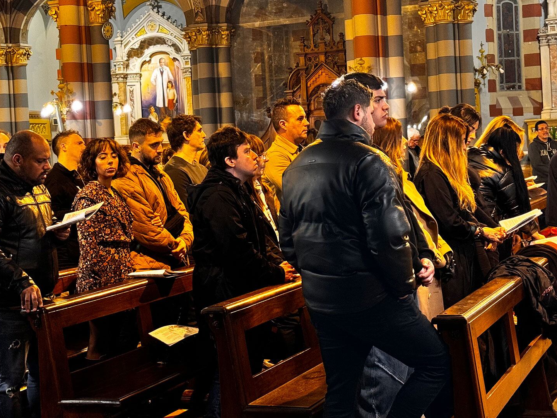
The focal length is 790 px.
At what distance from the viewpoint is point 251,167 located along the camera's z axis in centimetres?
419

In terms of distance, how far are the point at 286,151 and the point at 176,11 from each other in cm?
1547

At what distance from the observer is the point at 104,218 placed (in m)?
4.71

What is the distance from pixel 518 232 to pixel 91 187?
3.19 meters

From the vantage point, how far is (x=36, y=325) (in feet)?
12.7

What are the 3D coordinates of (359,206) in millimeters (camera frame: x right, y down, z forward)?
(304, -8, 2982)

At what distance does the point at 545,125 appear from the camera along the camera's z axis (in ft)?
42.5

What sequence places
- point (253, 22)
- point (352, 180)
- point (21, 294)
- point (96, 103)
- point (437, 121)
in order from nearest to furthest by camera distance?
point (352, 180), point (21, 294), point (437, 121), point (96, 103), point (253, 22)

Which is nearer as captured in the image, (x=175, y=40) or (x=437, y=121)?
(x=437, y=121)

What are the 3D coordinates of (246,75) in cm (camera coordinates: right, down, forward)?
(-72, -300, 1778)

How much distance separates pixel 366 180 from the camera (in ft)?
9.63

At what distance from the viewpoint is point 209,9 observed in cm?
1741

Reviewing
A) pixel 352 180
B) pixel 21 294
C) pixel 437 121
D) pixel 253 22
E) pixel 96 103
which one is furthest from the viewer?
pixel 253 22

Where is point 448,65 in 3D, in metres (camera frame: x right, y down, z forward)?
(3.13, -2.65, 14.78)

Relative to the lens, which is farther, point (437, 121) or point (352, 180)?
point (437, 121)

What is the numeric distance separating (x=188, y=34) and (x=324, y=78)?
138 inches

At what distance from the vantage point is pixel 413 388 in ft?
10.3

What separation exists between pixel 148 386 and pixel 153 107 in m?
16.4

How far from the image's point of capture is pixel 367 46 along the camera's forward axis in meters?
12.6

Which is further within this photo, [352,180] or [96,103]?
[96,103]

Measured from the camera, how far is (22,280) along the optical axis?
12.4ft

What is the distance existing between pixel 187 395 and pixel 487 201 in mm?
2395

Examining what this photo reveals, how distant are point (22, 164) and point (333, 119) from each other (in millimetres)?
1753
